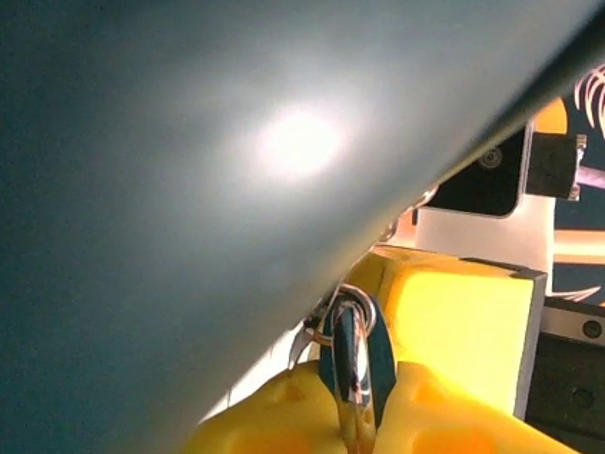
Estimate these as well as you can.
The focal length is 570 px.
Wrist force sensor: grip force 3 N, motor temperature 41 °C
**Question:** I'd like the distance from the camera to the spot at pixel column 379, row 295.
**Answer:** Roughly 11.6 centimeters.

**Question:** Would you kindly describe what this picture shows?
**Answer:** A close-up view shows yellow gripper fingers around a shiny metal piece with a ring, beside a large dark grey glossy surface, with a yellow block-like object and black equipment on the right.

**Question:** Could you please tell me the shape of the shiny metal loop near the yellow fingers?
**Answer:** Round, like a ring

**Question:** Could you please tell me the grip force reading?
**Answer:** 3 N

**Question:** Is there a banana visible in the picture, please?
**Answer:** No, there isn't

